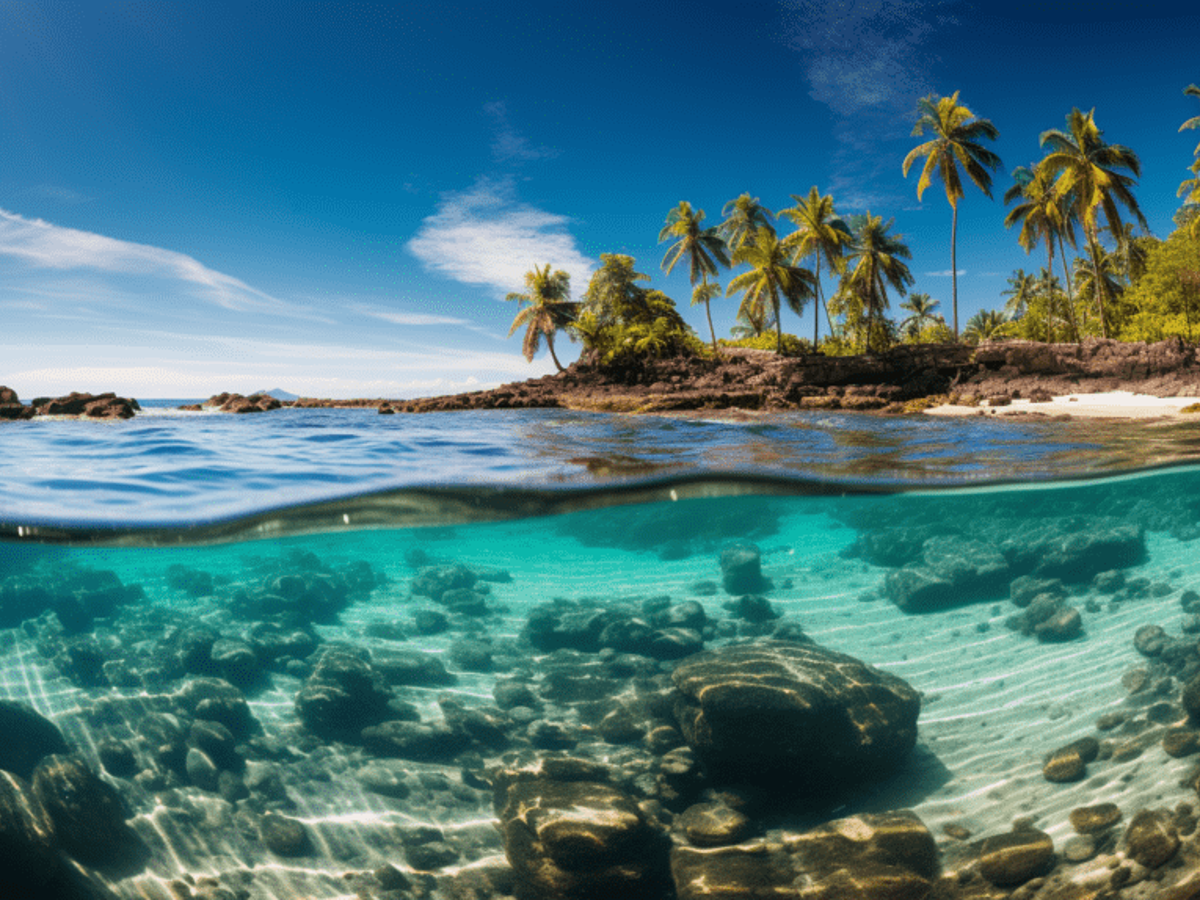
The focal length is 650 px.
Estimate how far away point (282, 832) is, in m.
3.984
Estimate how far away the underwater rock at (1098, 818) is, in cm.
418.0
